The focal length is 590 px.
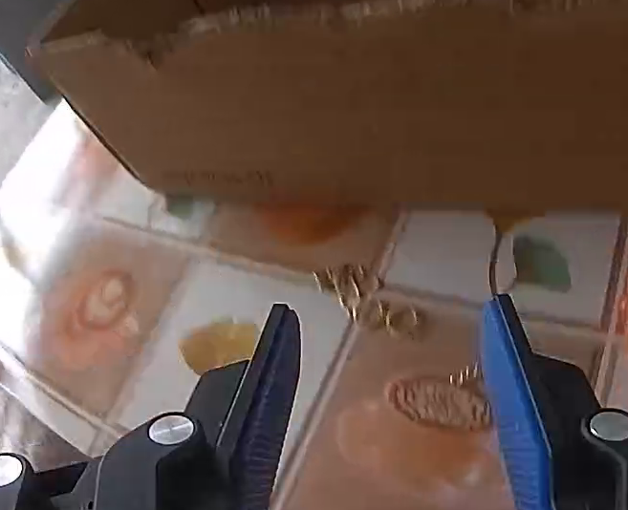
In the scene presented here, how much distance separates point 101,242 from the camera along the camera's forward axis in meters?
0.325

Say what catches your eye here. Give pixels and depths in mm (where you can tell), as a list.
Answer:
- gold chain (370, 307)
- cardboard box (441, 128): 195 mm

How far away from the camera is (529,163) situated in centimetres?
19.6

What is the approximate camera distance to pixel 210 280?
277mm

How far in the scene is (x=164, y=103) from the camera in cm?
23.4

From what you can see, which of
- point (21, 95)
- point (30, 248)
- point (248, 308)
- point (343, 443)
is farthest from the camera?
point (21, 95)

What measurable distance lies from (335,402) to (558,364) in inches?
5.32

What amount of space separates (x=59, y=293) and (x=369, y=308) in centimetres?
18.7

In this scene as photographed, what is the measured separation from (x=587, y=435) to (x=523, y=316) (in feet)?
0.444

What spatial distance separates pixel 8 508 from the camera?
0.067 meters

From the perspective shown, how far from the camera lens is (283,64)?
19.0 cm

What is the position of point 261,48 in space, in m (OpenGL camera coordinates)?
(-0.018, 0.068, -0.185)

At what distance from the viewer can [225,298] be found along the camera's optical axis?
0.268 m

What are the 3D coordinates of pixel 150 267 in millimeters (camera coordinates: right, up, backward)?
(-85, -8, -297)

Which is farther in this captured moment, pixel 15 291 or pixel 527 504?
pixel 15 291

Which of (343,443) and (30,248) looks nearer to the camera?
(343,443)

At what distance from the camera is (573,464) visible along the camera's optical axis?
74 millimetres

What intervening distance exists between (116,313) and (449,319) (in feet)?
0.556
